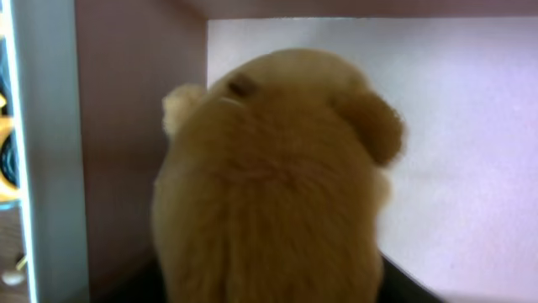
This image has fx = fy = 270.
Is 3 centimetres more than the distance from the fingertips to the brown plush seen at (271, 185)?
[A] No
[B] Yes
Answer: A
